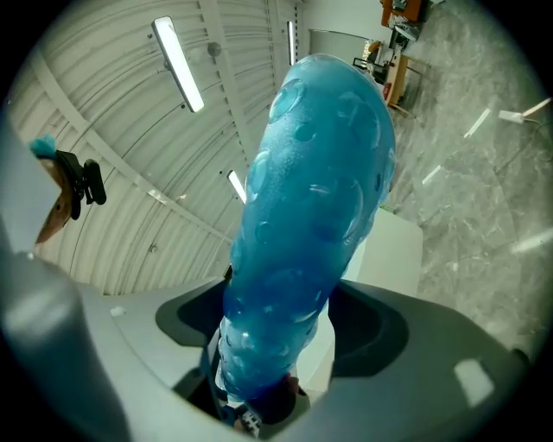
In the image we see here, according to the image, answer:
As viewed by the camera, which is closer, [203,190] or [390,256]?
[390,256]

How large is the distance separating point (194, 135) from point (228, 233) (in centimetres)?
250.6

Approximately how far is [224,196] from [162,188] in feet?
4.604

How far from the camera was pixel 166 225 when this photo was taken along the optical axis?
171.0 centimetres

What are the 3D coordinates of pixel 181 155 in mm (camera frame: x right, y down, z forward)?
(-1348, -879, 1545)

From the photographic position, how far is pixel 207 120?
1644 mm

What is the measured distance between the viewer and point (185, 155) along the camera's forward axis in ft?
5.232

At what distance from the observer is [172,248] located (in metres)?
1.926

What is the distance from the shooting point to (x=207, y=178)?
85.40 inches

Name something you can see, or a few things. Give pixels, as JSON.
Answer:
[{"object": "mat", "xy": [312, 217]}]

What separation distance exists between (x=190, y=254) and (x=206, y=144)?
6.984ft

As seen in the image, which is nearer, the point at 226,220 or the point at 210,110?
the point at 210,110

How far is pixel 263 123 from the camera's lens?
3032 mm

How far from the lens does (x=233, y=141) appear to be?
236.3 cm

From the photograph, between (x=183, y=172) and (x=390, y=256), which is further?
(x=183, y=172)

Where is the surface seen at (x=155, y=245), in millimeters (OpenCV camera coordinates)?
(-1892, 448, 1600)

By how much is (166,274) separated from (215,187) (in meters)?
1.946

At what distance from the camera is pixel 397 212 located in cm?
125.2
